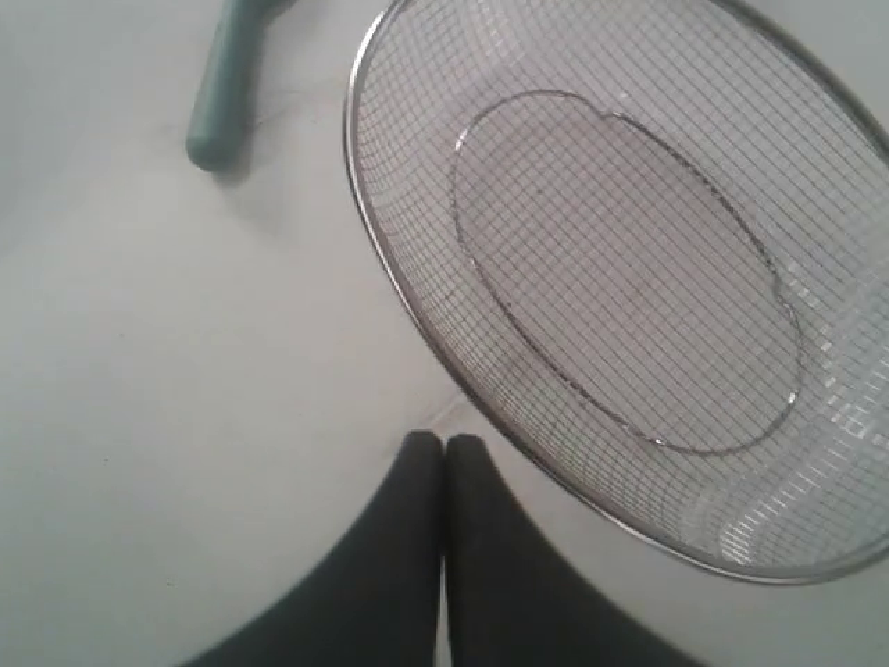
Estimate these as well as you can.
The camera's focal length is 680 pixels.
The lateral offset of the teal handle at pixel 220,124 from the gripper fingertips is 10.6 centimetres to the left.
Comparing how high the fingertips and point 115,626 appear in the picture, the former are higher.
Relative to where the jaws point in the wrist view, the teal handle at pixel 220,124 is 4.0 centimetres up.
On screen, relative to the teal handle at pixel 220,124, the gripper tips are lower.
